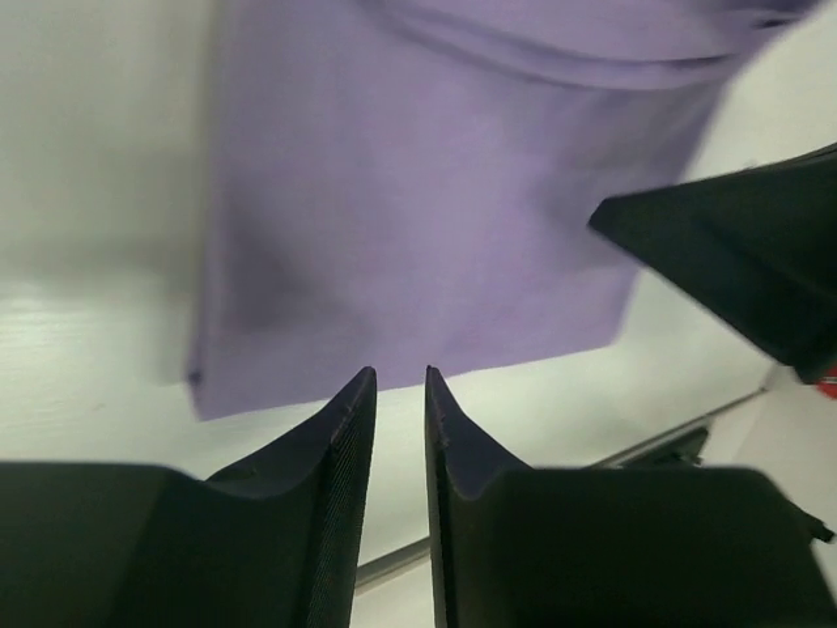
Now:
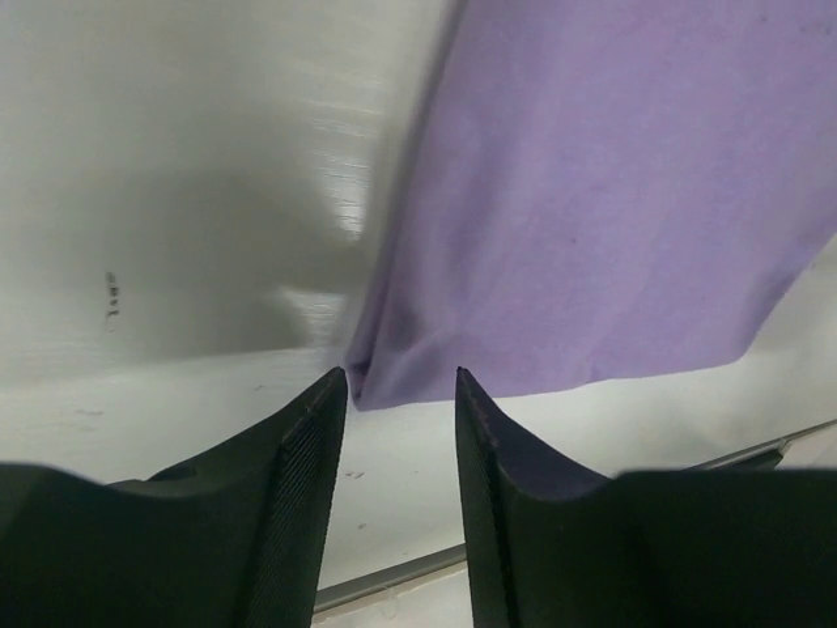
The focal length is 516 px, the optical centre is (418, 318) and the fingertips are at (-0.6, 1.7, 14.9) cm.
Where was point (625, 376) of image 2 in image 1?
[498, 364]
